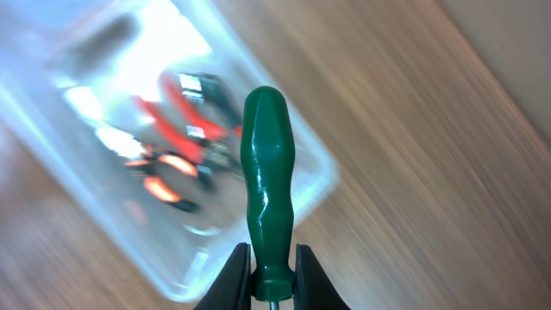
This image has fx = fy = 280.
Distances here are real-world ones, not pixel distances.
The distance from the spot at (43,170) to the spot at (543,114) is 618 millimetres.
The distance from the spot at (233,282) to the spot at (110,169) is 318 millimetres.
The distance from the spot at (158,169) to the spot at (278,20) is 235 millimetres.
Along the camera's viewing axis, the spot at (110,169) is 326 millimetres out.
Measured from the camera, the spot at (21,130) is 317 millimetres away.
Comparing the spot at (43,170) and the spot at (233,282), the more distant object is the spot at (43,170).
